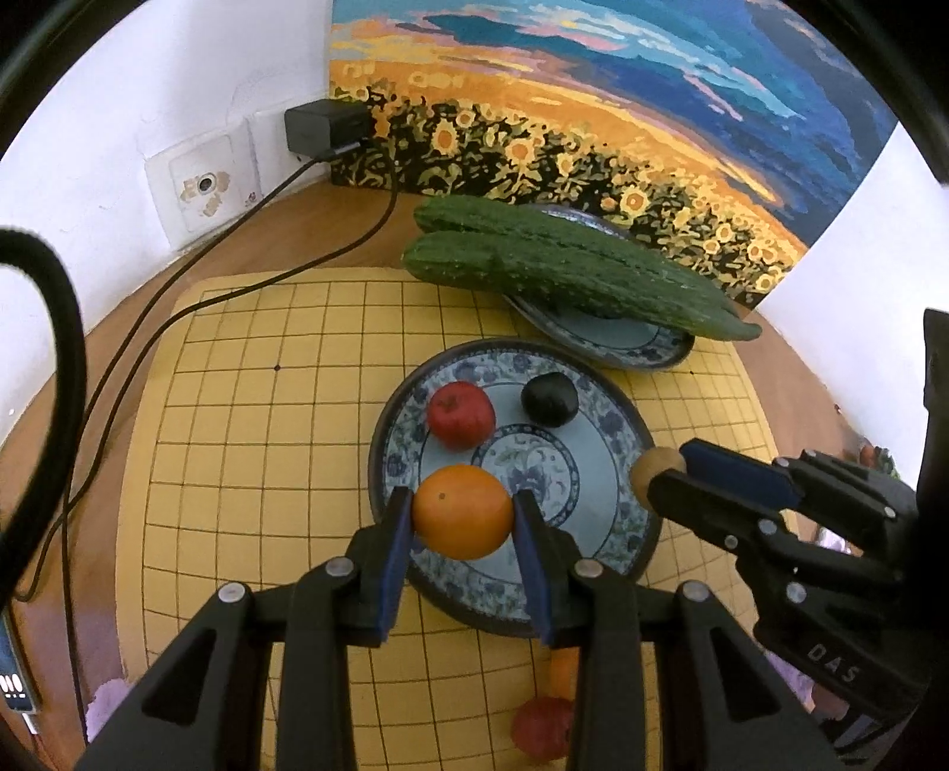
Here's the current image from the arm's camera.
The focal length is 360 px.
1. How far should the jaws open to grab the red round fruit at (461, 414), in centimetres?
Roughly 3.0 centimetres.
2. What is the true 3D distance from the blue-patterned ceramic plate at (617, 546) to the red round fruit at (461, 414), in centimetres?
They're about 10.2 centimetres apart.
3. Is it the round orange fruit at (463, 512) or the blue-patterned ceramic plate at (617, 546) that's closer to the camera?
The round orange fruit is closest.
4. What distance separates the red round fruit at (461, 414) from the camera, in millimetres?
Somewhere near 151 millimetres.
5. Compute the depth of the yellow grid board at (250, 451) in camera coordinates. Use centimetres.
15.7 centimetres from the camera.
